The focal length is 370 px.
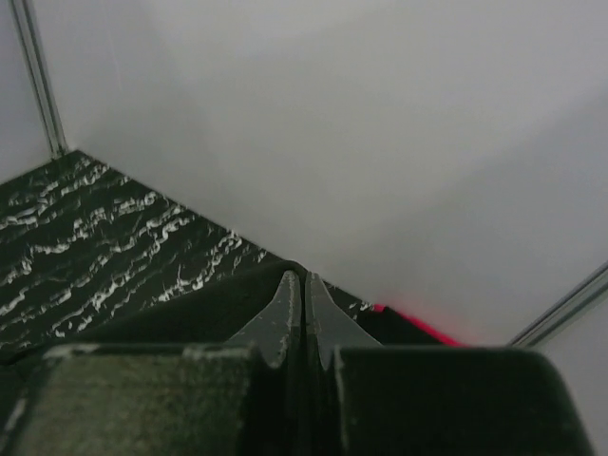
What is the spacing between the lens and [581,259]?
1.958 feet

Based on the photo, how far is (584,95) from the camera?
0.474 metres

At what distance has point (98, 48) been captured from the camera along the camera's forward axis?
0.754 metres

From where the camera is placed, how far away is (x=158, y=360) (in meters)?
0.033

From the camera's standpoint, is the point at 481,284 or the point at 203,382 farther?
the point at 481,284

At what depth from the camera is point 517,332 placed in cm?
73.5

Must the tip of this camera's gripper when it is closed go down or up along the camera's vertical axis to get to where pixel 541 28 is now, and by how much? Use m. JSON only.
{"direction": "up", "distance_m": 0.271}

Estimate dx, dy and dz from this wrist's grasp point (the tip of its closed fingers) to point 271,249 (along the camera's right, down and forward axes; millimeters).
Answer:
(-86, 22, 747)

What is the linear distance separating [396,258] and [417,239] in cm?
6.8

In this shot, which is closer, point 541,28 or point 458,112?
point 541,28

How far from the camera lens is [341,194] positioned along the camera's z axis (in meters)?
0.718

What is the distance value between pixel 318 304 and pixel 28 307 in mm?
755

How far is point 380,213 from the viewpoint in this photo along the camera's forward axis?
70.7 centimetres

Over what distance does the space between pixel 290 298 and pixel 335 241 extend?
68.4 cm

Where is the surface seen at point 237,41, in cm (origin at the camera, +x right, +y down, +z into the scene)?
(-11.8, -32.2, 62.4)

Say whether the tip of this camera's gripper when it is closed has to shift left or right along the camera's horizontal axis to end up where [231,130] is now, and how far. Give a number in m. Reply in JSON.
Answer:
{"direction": "left", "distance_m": 0.150}

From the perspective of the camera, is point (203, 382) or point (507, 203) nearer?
point (203, 382)

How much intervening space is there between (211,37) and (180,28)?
0.064 meters

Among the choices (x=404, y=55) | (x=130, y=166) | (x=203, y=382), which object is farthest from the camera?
(x=130, y=166)

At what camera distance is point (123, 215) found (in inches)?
33.97

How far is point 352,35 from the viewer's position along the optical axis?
0.546m

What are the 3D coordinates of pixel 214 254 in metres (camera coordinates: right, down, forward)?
(-0.213, 0.050, 0.847)

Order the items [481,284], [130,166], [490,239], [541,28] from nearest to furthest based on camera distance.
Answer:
[541,28] < [490,239] < [481,284] < [130,166]

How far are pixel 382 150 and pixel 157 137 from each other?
514 mm

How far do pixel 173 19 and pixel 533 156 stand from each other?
0.634 metres

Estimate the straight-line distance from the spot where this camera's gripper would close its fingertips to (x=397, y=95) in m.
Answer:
0.498

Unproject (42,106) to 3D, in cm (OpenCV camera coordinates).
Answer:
(-64.4, -30.4, 89.1)
